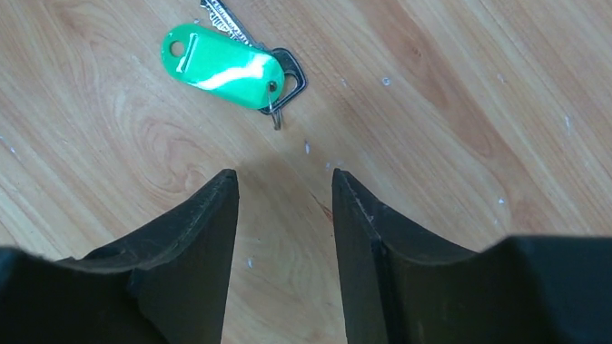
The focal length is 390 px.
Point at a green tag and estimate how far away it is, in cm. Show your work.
Pixel: (218, 64)
Endpoints: (162, 42), (281, 90)
Apparent size = sqrt((281 - 162)^2 + (90 - 42)^2) = 128 px
Real size ≈ 4.9 cm
Depth = focal length * real size / apparent size = 390 * 4.9 / 128 = 14.9 cm
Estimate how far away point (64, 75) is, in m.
0.15
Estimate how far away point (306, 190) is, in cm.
15.8
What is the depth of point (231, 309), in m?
0.17
